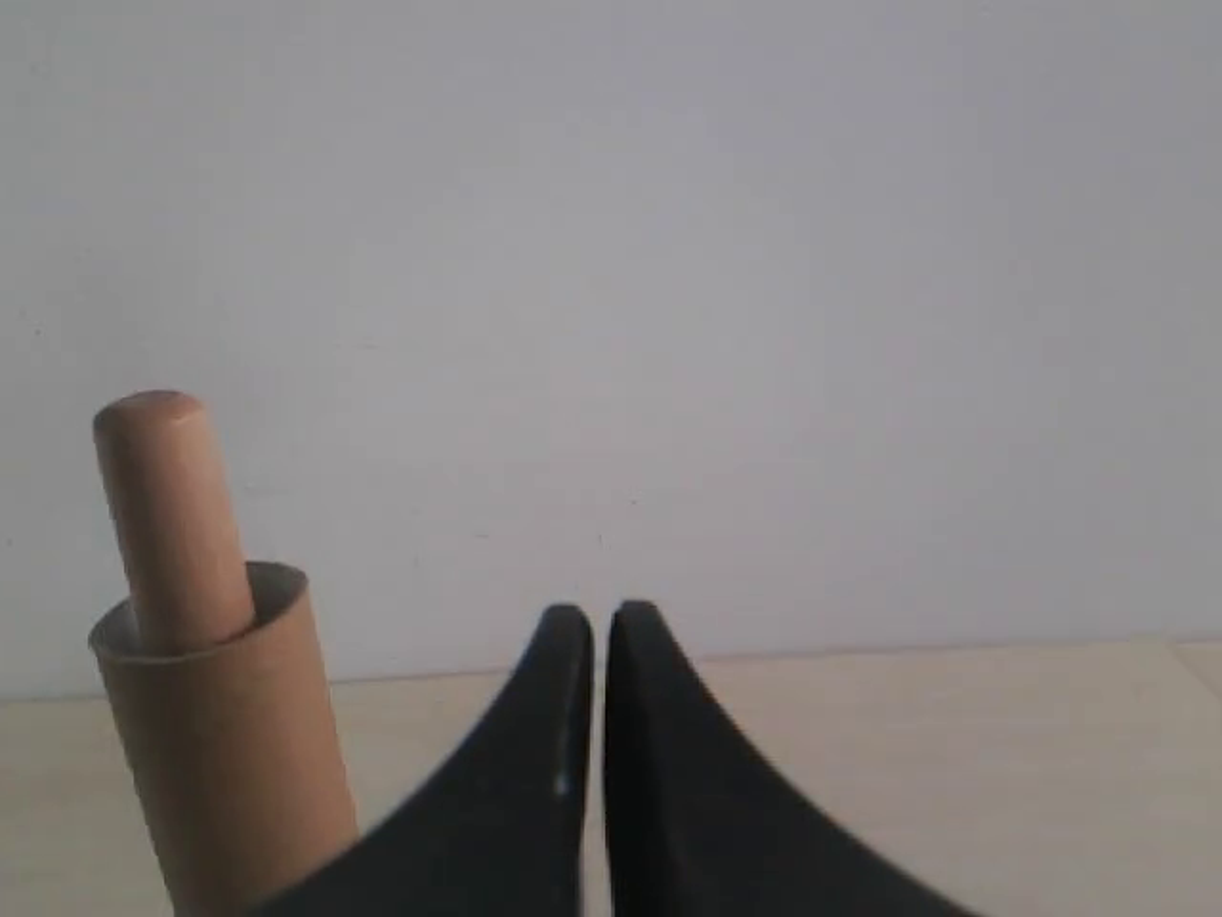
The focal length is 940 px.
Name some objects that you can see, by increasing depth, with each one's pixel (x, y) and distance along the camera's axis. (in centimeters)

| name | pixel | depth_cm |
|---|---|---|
| brown wooden rod | [161, 467] | 21.0 |
| brown cylindrical cup | [231, 747] | 22.3 |

